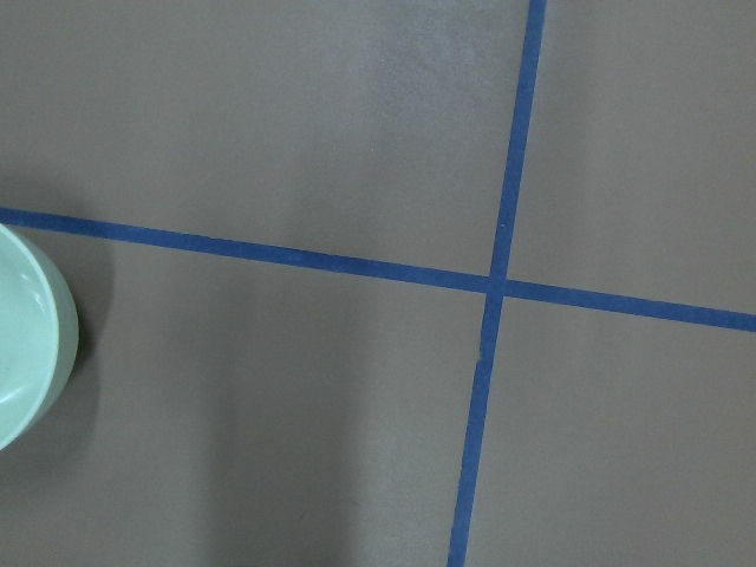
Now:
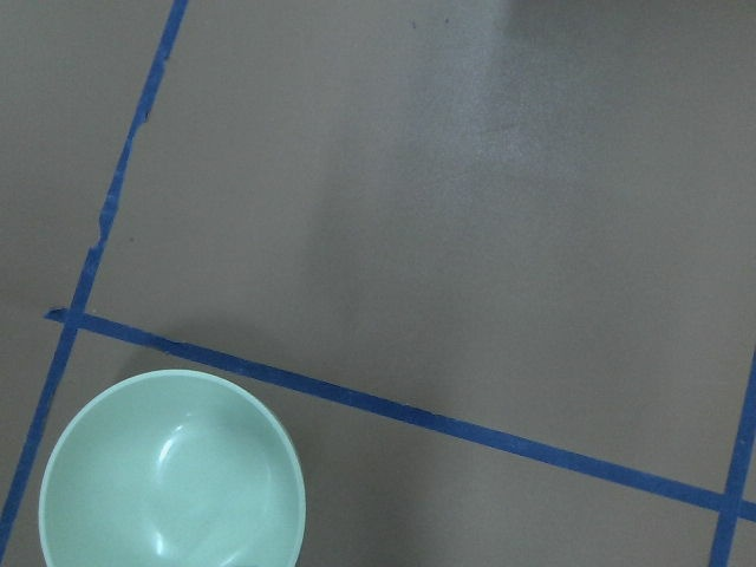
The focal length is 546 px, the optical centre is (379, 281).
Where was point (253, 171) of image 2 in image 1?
[8, 23]
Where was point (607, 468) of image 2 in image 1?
[379, 266]
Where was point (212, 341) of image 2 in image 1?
out of view
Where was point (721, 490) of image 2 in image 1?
[485, 273]
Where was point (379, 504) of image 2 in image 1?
[169, 330]
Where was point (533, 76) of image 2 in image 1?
out of view
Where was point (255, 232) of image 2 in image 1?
[18, 83]
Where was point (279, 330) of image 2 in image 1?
[53, 177]
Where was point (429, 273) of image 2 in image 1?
[193, 102]
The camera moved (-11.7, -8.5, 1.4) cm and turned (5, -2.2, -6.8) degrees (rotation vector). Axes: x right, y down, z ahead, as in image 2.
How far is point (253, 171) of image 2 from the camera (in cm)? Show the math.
Same point in image 1: (8, 23)
Lens distortion: small
Corrected for the turn = (8, 23) rotated by (-5, 2.2, 6.8) degrees = (79, 46)
Shift in x = 79 − 253 = -174 px
Pixels from centre = 79 − 379 = -300 px
Depth = (focal length × move right − pixels from centre × move ahead) / shift = (546 × (-11.7) − (-300) × 1.4) / (-174) = (-6388.2 − (-420)) / (-174) = -5968.2 / (-174) = 34.3 cm
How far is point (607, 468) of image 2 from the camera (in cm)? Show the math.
Same point in image 1: (379, 266)
Lens distortion: small
Corrected for the turn = (379, 266) rotated by (-5, 2.2, 6.8) degrees = (399, 315)
Shift in x = 399 − 607 = -208 px
Pixels from centre = 399 − 379 = 20 px
Depth = (focal length × move right − pixels from centre × move ahead) / shift = (546 × (-11.7) − 20 × 1.4) / (-208) = (-6388.2 − 28) / (-208) = -6416.2 / (-208) = 30.8 cm
